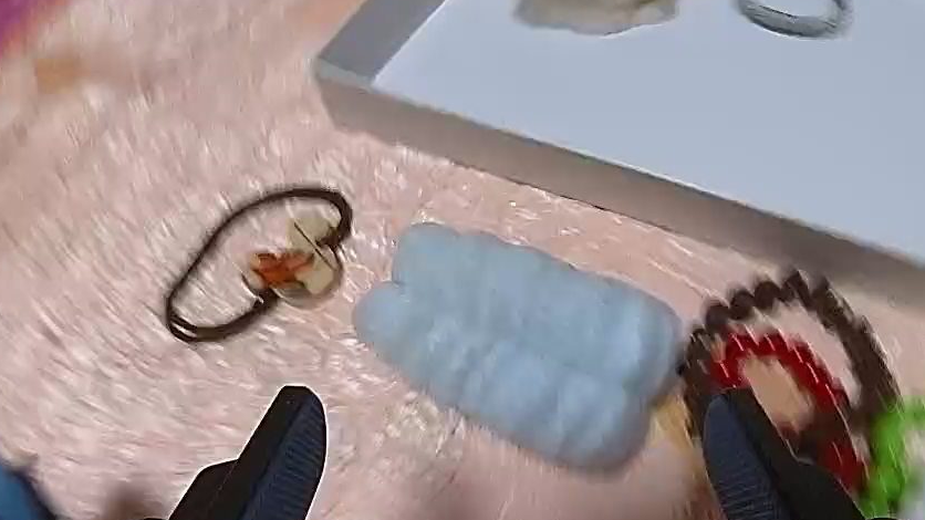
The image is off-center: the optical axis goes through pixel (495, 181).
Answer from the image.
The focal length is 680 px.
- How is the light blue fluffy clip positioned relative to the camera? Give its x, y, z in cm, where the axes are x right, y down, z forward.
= (1.3, 3.3, 16.6)
